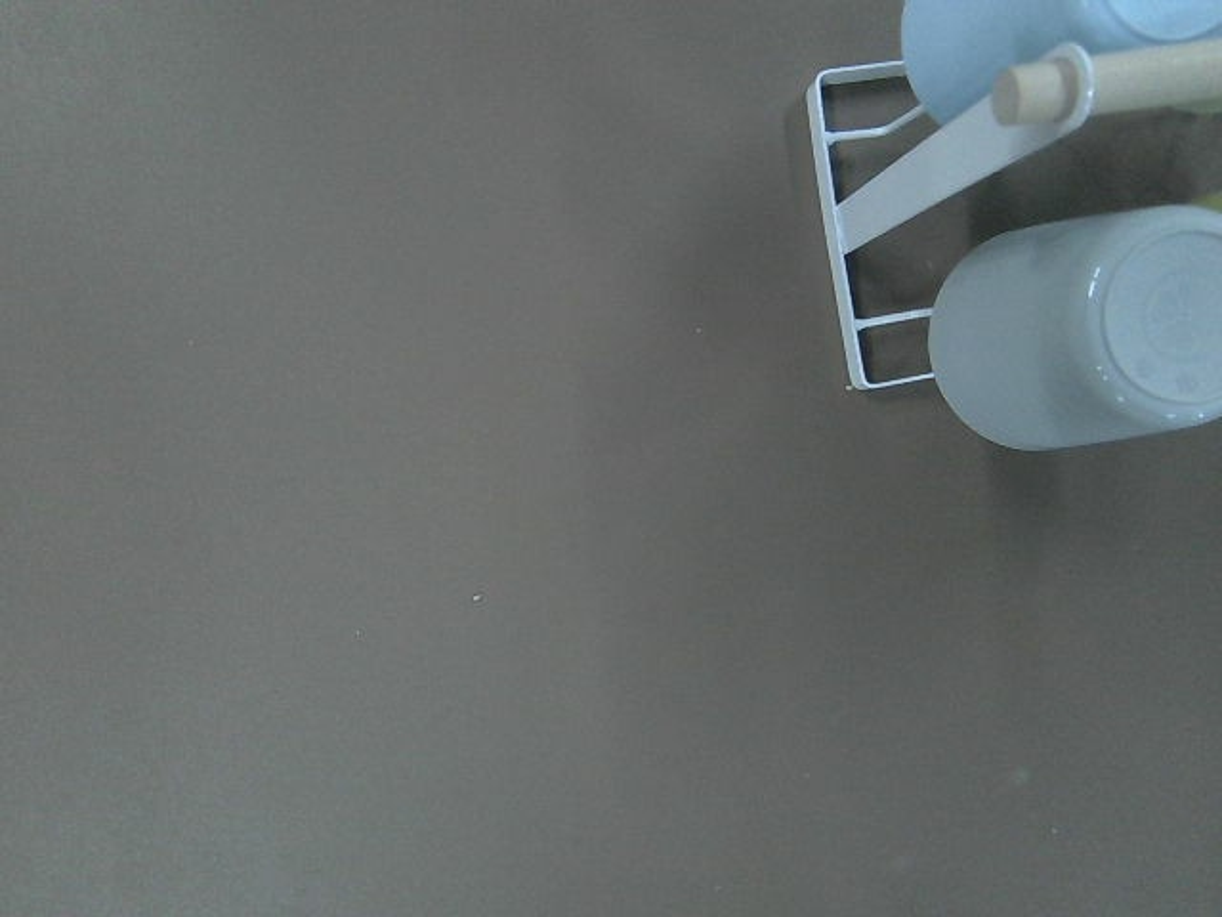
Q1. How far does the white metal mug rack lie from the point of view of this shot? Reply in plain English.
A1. It's about 0.206 metres away.

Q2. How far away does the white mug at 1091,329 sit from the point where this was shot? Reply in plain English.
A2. Estimated at 0.225 metres.

